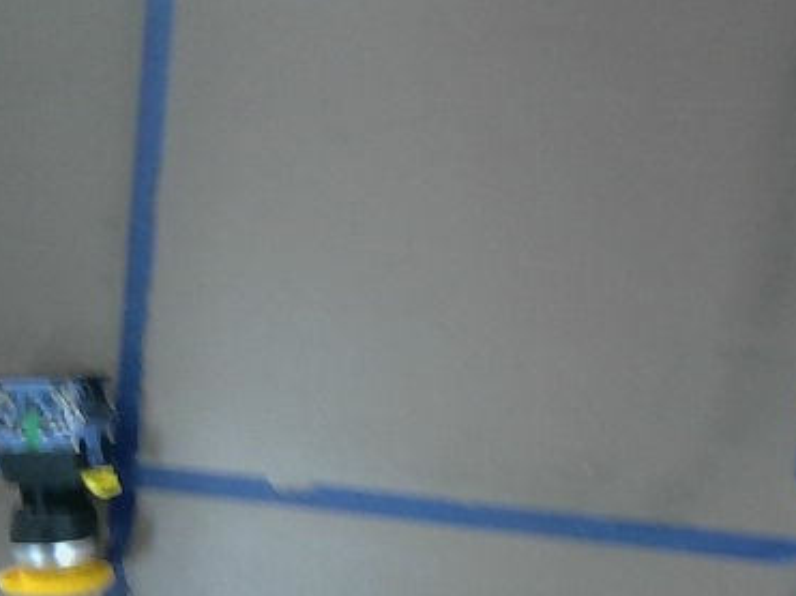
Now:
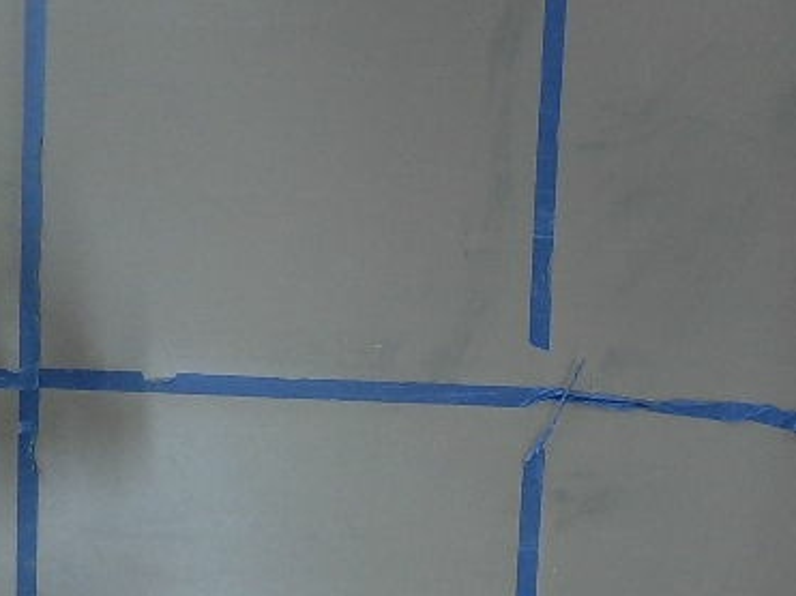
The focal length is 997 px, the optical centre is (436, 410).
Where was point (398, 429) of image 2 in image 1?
[603, 579]
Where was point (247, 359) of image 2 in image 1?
[409, 471]
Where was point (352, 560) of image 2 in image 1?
out of view
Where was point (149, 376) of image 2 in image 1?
[277, 483]
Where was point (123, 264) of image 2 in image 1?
[252, 334]
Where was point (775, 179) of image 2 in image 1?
out of view
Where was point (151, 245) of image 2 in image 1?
[291, 311]
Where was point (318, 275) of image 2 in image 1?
[515, 368]
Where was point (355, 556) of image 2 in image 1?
out of view
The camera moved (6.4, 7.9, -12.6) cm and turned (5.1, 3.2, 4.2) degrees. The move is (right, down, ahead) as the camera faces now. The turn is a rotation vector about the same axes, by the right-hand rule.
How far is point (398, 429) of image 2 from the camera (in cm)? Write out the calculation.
In image 1: (603, 579)
Lens distortion: small
With the camera's turn undone = (603, 579) rotated by (-5.1, -3.2, -4.2) degrees = (564, 659)
Disparity in y = 659 - 429 = 230 px
Pixels from centre = 659 - 410 = 249 px
Depth = (focal length * move down - pixels from centre * move ahead) / disparity = (997 * 7.9 - 249 * (-12.6)) / 230 = (7876.3 - (-3137.4)) / 230 = 11013.7 / 230 = 47.9 cm
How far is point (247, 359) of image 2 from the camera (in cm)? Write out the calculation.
In image 1: (409, 471)
Lens distortion: small
With the camera's turn undone = (409, 471) rotated by (-5.1, -3.2, -4.2) degrees = (361, 565)
Disparity in y = 565 - 359 = 206 px
Pixels from centre = 565 - 410 = 155 px
Depth = (focal length * move down - pixels from centre * move ahead) / disparity = (997 * 7.9 - 155 * (-12.6)) / 206 = (7876.3 - (-1953)) / 206 = 9829.3 / 206 = 47.7 cm
